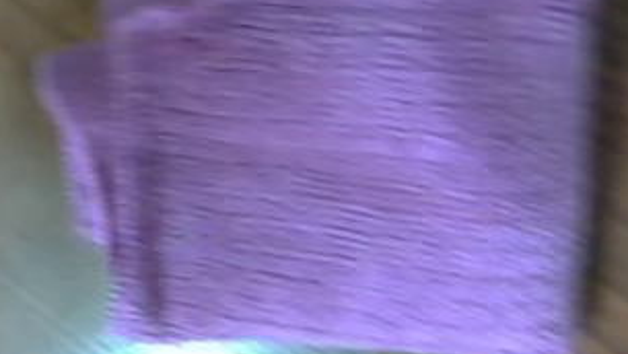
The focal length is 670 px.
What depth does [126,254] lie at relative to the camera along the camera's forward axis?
0.192 meters

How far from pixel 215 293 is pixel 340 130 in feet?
0.198

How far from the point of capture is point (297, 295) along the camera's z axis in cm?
18.8

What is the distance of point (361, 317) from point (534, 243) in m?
0.048

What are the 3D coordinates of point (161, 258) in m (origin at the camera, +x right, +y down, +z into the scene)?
(-0.046, 0.024, 0.196)

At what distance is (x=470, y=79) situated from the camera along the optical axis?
0.169m

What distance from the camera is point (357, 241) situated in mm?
183

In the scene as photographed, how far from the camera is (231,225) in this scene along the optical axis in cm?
18.9

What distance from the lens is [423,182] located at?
176mm

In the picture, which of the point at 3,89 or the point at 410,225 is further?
the point at 3,89

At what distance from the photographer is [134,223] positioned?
0.626 ft

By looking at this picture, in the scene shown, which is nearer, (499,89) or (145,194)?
(499,89)

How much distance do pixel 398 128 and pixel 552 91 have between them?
3.7 cm

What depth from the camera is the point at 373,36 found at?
0.558 feet

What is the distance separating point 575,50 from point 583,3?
1.1 centimetres

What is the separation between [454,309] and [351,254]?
0.100 ft

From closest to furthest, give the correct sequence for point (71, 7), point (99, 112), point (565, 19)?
1. point (565, 19)
2. point (99, 112)
3. point (71, 7)

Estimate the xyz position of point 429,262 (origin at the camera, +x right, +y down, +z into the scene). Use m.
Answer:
(0.029, 0.022, 0.181)

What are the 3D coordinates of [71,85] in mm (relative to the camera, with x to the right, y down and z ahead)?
(-72, -27, 190)

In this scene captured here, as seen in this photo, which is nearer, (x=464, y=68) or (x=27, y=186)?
(x=464, y=68)

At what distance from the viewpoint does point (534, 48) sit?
0.167 m

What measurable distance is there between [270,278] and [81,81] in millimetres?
80

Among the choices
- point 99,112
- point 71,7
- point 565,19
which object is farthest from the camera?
point 71,7
